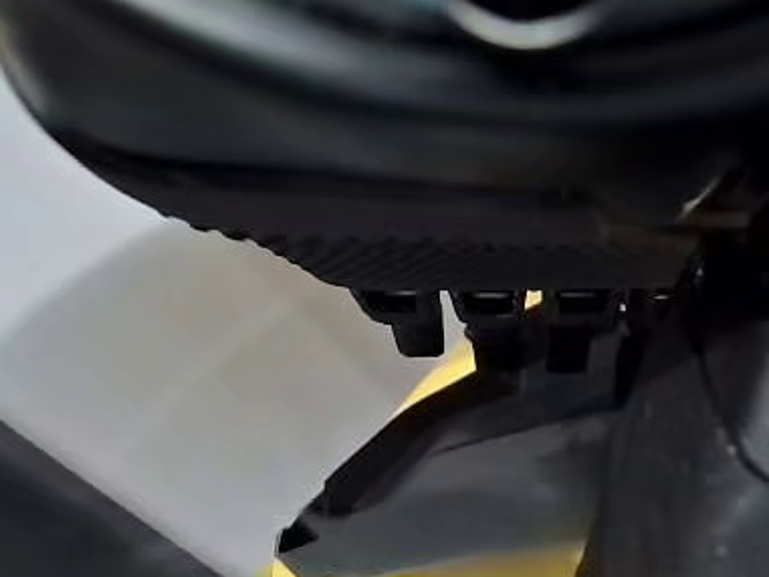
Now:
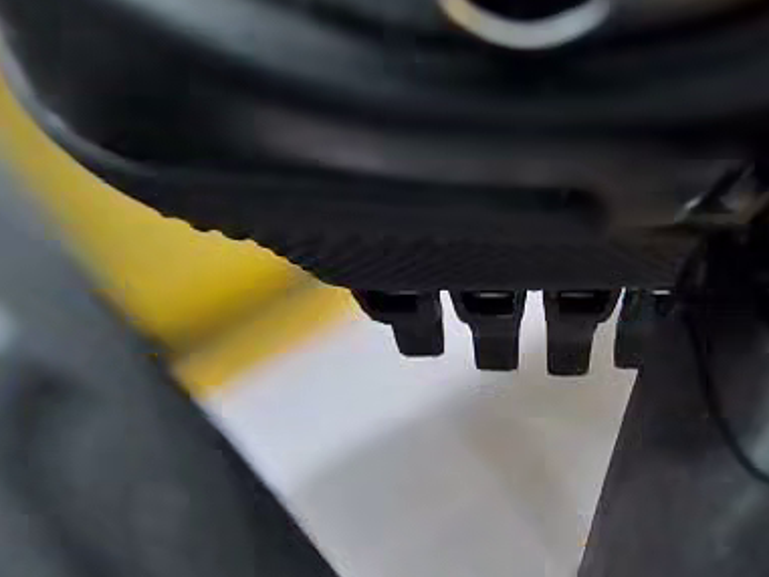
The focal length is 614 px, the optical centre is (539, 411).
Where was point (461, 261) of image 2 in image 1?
on the gripper
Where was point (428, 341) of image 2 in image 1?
on the gripper
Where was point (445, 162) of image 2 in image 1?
on the gripper
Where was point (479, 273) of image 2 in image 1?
on the gripper
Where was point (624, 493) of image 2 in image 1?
on the gripper
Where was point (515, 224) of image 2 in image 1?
on the gripper
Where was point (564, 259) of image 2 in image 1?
on the gripper
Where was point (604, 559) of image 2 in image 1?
on the gripper
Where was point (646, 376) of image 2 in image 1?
on the gripper
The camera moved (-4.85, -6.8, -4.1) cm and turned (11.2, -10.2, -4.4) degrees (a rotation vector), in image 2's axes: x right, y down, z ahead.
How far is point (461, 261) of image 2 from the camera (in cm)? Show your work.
Match in image 1: it moves with the camera, so can't triangulate
Depth by eye ≈ 7.5 cm
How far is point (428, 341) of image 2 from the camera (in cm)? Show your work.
Match in image 1: it moves with the camera, so can't triangulate
Depth by eye ≈ 14.0 cm
